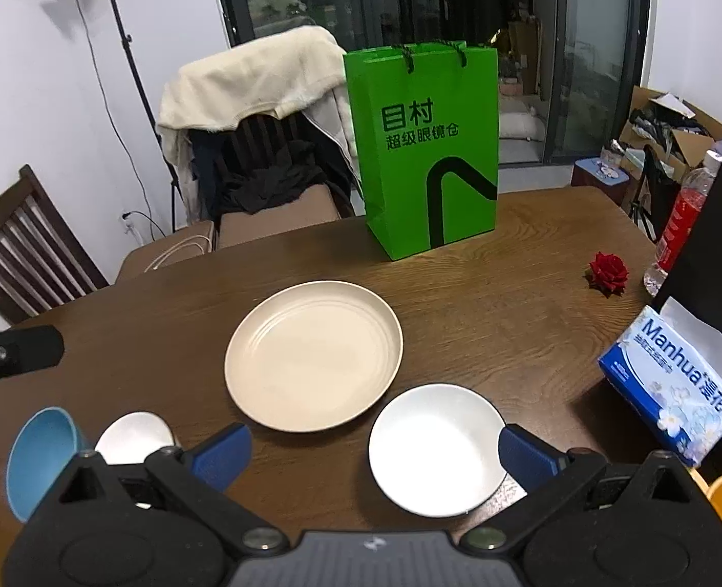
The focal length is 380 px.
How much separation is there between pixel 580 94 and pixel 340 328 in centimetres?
242.9

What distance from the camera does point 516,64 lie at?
291.2cm

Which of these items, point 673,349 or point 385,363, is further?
point 385,363

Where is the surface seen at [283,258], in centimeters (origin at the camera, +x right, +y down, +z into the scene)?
(-11.4, -5.3, 55.7)

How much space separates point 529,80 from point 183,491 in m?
3.944

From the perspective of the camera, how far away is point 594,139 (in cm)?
211.8

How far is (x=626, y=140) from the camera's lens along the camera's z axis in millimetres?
1785

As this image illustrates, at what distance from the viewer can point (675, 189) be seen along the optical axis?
831 millimetres

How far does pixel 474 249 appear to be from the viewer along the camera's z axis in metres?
0.518

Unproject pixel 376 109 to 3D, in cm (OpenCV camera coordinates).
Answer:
(1.5, -20.0, 38.0)

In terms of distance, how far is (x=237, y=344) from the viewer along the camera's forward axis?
42.1cm

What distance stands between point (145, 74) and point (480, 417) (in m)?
1.699

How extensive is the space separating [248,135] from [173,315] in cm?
83.9

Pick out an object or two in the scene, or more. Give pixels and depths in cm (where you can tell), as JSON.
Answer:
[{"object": "blue bowl", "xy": [39, 453]}, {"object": "wooden table", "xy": [504, 253], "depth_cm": 50.6}]

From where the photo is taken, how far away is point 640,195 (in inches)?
43.05

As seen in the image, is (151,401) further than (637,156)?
No

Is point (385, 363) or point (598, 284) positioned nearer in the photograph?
point (385, 363)

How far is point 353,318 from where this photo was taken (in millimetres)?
442
